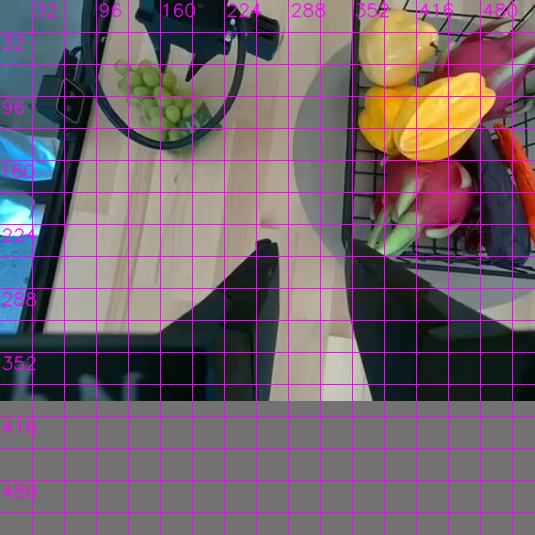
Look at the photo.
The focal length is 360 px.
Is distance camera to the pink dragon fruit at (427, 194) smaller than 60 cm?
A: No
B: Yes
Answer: B
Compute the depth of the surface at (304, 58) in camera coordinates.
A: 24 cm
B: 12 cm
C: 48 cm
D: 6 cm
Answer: C
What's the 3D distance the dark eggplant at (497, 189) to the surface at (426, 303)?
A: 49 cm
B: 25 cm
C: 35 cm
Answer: C
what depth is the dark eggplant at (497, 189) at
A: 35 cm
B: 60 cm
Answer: A
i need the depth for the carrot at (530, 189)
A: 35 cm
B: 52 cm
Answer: A
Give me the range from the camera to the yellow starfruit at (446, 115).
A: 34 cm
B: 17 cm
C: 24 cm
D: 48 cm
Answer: A
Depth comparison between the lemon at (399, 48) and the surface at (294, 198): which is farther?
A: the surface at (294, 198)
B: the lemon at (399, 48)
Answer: A
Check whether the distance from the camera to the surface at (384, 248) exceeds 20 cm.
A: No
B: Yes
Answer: B
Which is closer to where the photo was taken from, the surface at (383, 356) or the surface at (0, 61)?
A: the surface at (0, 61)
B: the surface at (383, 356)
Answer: B
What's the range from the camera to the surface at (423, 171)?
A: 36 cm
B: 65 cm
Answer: A
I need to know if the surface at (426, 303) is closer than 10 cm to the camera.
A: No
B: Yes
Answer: B
